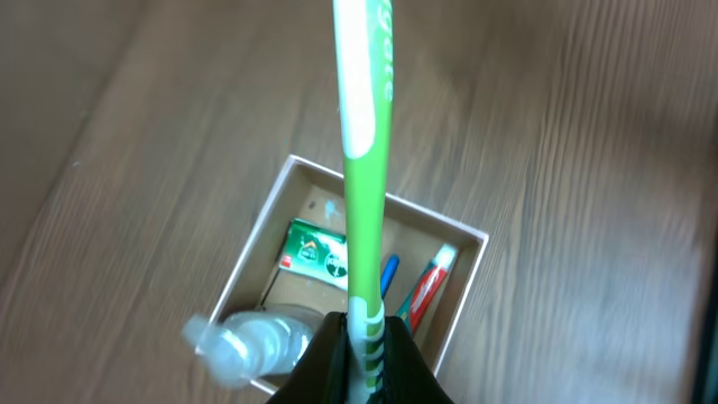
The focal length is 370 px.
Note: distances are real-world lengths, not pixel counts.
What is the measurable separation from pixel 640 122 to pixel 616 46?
0.10 metres

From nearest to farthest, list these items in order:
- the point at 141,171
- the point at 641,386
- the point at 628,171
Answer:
the point at 641,386
the point at 628,171
the point at 141,171

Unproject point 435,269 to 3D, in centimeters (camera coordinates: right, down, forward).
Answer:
(7.9, 7.0, 38.1)

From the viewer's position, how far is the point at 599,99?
42.4 cm

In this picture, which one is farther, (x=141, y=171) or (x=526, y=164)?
(x=141, y=171)

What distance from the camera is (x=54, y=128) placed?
1.380 feet

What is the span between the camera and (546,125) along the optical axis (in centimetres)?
42.2

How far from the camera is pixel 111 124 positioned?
458 mm

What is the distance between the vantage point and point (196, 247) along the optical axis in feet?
1.38

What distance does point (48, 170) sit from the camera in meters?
0.43

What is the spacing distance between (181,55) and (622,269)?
58.3 centimetres

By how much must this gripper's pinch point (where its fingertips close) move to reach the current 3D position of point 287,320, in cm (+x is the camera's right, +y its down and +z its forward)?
(-5.9, 6.4, 20.8)

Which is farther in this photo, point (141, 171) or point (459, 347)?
point (141, 171)

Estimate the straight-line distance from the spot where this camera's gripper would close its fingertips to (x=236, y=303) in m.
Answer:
0.27

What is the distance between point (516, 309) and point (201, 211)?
0.37 meters

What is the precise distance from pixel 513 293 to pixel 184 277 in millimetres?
365

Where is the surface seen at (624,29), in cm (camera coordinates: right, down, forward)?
(32.2, -21.1, 43.9)

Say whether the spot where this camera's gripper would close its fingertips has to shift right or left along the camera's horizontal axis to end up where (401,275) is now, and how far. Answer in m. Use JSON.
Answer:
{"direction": "right", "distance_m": 0.046}

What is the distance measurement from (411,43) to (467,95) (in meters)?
0.10

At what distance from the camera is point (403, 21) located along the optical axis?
459 millimetres

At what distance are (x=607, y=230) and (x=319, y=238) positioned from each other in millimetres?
313

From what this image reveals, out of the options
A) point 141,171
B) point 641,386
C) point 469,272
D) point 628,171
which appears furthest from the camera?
point 141,171

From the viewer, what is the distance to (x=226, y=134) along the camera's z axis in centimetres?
44.5

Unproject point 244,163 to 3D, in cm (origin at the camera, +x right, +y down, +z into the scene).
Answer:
(-13.9, -4.8, 43.6)

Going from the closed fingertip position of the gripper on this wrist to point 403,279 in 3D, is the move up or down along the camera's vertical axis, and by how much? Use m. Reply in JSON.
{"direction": "down", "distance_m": 0.050}

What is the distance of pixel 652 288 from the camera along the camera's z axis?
1.246ft

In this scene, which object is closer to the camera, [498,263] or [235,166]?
[498,263]
